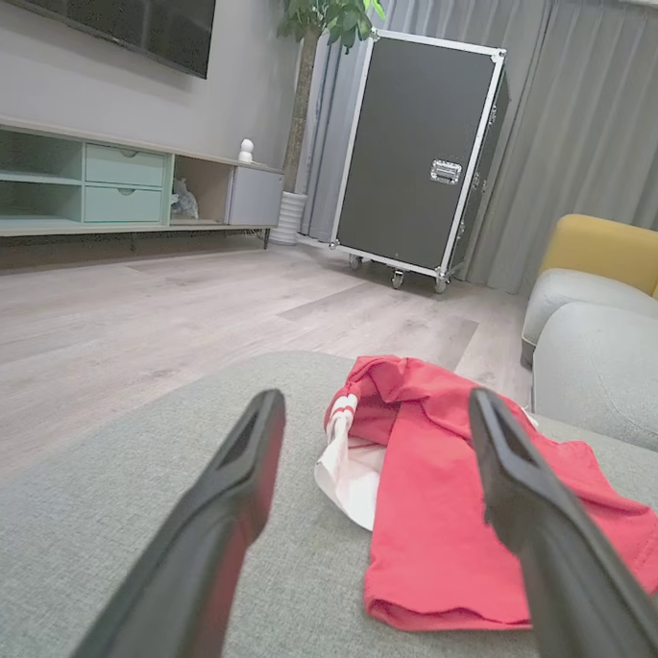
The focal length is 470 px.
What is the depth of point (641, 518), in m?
0.28
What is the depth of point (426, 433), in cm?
32.1
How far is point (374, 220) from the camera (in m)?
2.69
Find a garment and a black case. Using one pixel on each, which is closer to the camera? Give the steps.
Garment: pixel (429, 520), depth ≈ 27.2 cm
Black case: pixel (421, 154), depth ≈ 250.8 cm
Comparison: 27.2 < 250.8
Closer to the camera: garment
